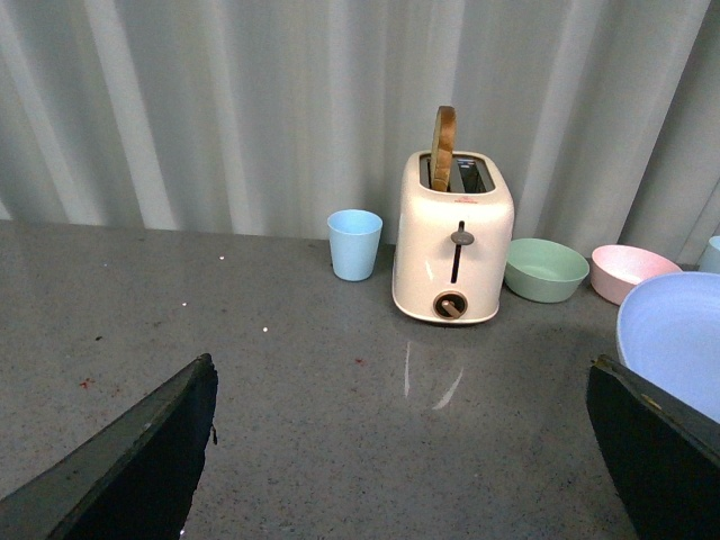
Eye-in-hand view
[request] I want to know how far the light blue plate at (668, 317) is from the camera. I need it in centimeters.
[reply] 37.7 centimetres
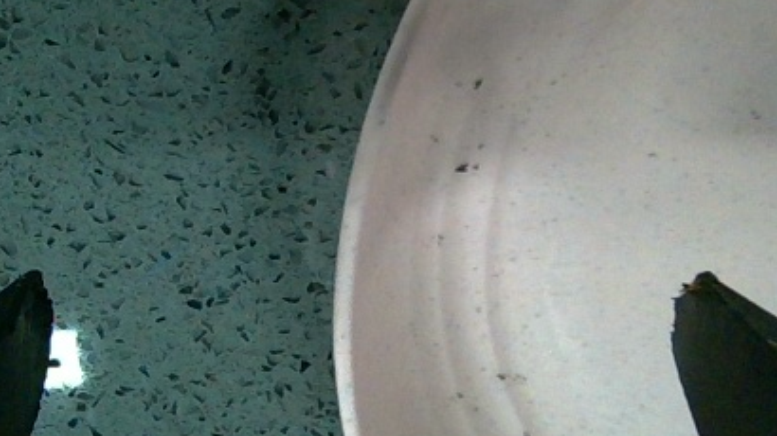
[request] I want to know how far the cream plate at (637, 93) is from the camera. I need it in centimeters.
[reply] 12.8 centimetres
